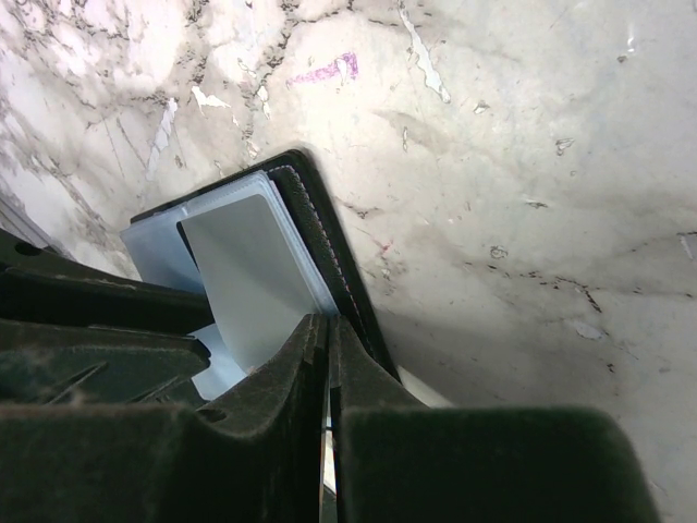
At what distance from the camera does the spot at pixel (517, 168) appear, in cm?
Around 9.0 cm.
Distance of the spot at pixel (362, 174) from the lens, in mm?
Around 120 mm.
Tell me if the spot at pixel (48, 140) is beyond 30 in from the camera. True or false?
False.
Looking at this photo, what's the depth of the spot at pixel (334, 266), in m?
Around 0.138 m.
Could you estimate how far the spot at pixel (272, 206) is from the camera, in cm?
Around 14.4 cm.
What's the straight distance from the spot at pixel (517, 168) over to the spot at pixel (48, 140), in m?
Around 0.315 m.
